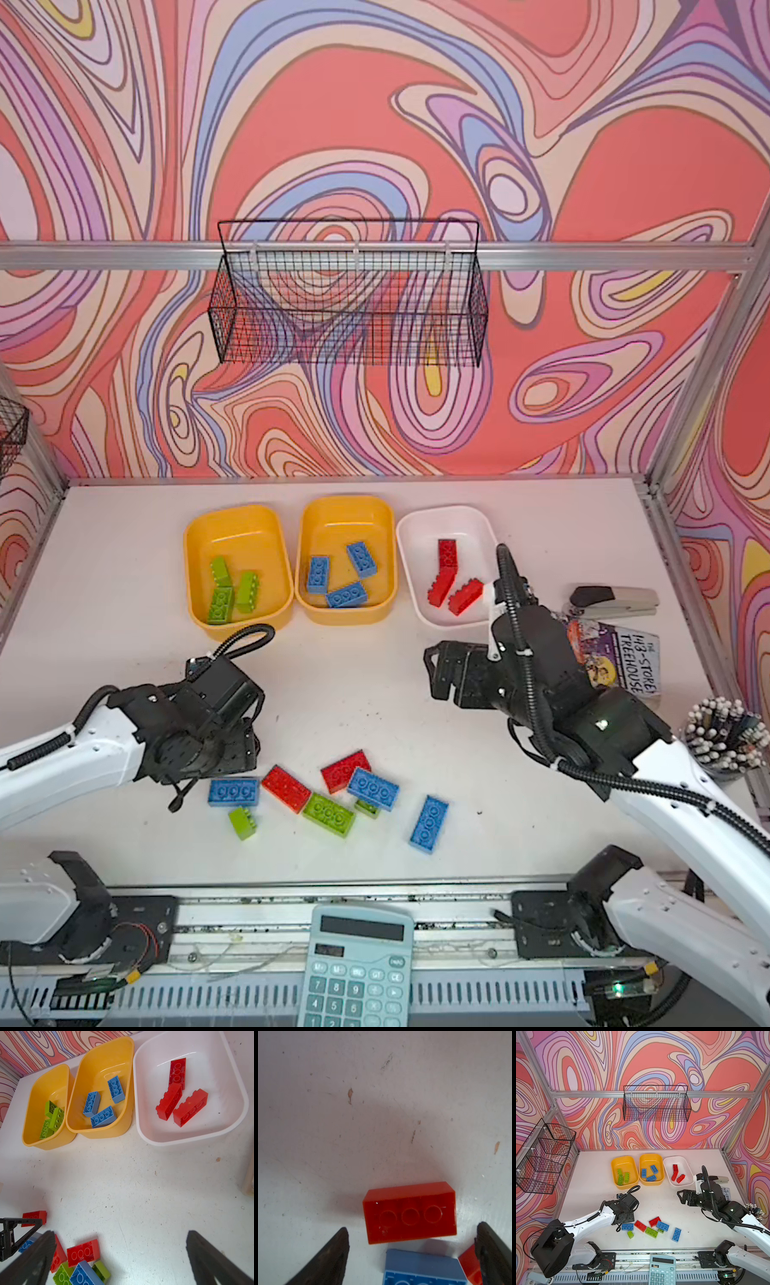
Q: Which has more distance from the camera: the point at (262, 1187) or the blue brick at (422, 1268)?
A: The point at (262, 1187).
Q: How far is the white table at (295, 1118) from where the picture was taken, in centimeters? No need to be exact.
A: 12 centimetres.
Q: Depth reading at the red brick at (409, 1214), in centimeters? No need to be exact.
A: 10 centimetres.
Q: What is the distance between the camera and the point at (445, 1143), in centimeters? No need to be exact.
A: 11 centimetres.
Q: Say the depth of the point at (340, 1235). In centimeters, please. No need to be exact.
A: 9 centimetres.
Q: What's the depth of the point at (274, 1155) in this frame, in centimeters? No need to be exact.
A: 13 centimetres.
